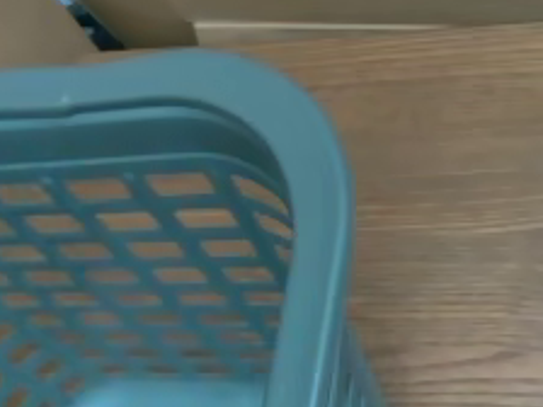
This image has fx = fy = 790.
proximity winner the grey basket at (311, 316) vs pixel (367, 15) ... The grey basket at (311, 316).
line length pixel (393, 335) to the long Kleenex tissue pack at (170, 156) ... No long Kleenex tissue pack in view.
